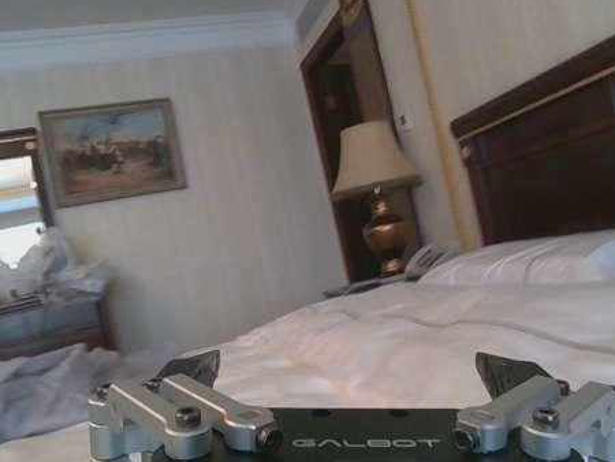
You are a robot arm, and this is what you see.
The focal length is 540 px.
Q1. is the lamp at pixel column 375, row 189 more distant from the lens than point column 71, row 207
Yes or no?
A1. No

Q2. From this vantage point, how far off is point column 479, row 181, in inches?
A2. The range from the camera to point column 479, row 181 is 81.1 inches.

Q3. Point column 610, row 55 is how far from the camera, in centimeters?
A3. Relative to the camera, point column 610, row 55 sits at a depth of 141.4 centimeters.

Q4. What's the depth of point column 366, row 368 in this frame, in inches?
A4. In camera coordinates, point column 366, row 368 has a depth of 29.5 inches.

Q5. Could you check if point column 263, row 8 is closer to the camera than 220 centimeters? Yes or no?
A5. No

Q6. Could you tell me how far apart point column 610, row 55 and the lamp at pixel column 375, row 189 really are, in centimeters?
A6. The 3D distance between point column 610, row 55 and the lamp at pixel column 375, row 189 comes to 122.7 centimeters.

